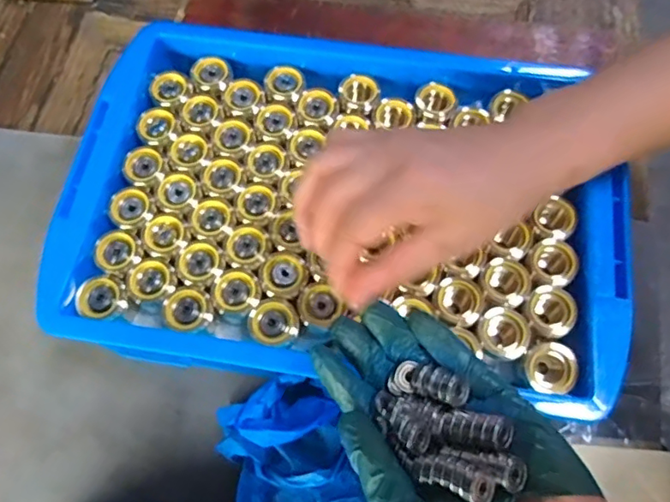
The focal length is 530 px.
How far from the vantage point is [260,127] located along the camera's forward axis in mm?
380

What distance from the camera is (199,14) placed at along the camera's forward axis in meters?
0.542

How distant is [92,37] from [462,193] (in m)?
0.483

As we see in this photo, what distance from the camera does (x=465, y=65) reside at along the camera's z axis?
1.241 ft

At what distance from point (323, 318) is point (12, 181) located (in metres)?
0.326

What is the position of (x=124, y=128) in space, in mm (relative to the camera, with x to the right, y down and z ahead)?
(-153, -89, 388)

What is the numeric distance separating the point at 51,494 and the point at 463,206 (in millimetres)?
356

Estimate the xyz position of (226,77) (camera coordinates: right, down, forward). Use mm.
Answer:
(-82, -131, 404)

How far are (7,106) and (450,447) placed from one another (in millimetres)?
520

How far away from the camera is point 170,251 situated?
355mm

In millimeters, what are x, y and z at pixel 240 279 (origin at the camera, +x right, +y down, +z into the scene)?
(-61, 18, 344)

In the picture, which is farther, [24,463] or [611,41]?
[611,41]

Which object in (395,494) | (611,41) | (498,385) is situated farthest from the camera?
(611,41)

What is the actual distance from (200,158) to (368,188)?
0.585ft

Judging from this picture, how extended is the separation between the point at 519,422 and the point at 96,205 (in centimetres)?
29.2

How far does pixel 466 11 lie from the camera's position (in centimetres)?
56.7

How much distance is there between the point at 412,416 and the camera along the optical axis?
0.840 feet

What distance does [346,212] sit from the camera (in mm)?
254

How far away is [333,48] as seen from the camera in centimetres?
38.9

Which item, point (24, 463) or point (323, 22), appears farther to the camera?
point (323, 22)

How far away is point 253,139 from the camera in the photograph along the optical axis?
38.7 cm

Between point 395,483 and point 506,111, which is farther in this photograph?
point 506,111

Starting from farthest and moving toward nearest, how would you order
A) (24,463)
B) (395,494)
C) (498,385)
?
(24,463) → (498,385) → (395,494)
